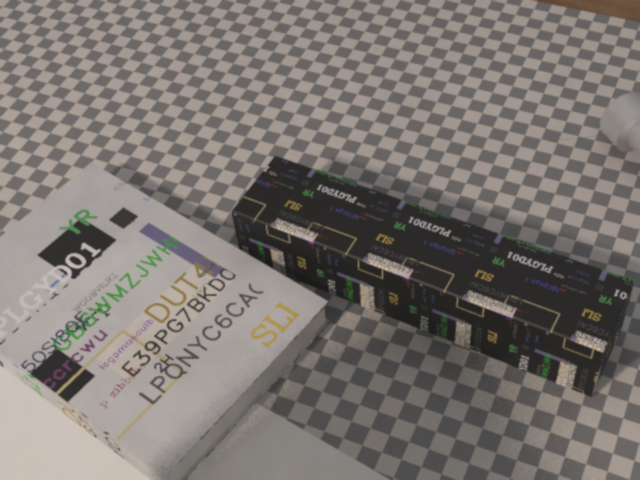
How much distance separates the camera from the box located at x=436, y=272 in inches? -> 19.4
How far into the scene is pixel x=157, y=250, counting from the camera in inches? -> 21.4
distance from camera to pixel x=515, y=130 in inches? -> 24.0
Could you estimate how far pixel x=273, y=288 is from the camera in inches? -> 20.5
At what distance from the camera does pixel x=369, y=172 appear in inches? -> 23.5
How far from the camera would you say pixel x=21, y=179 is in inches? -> 24.2
